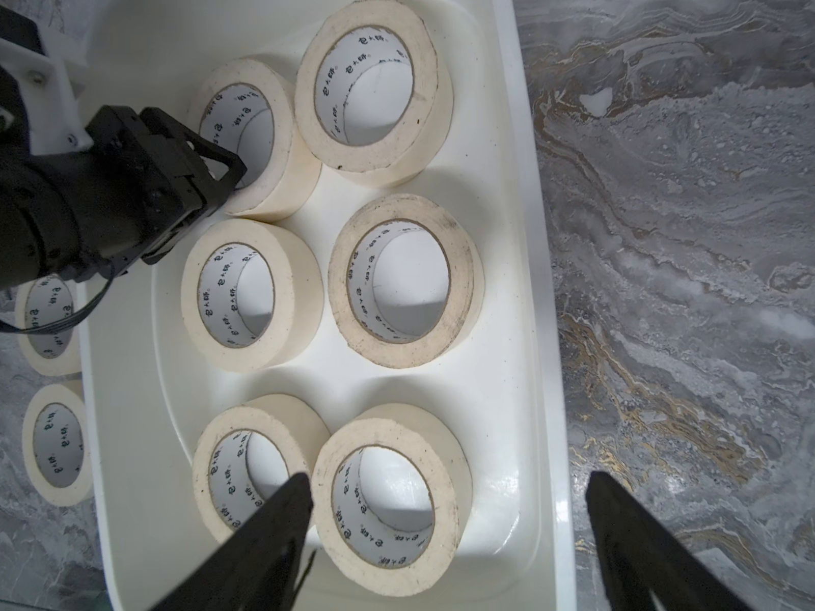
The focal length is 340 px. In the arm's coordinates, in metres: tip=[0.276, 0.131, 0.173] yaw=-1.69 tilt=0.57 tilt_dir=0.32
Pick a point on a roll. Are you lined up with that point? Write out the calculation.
Roll: at (375, 32)
Spot straight below the gripper: (512, 384)
Offset right in the image ≈ -0.097 m
Offset up in the image ≈ 0.241 m
Image right, in the arm's axes = (cos(yaw), sin(yaw)) = (cos(-1.69), sin(-1.69)) = (-0.119, -0.993)
Image up, in the arm's axes = (-sin(yaw), cos(yaw)) = (0.993, -0.119)
Move = offset right × image right + offset up × image up = -0.097 × (-0.119, -0.993) + 0.241 × (0.993, -0.119) = (0.251, 0.068) m
New position = tip + move = (0.276, 0.131) + (0.251, 0.068) = (0.527, 0.199) m
Length of the move = √(0.251² + 0.068²) = 0.260 m
Lined up (within 0.02 m)? 0.260 ≥ 0.02, so no
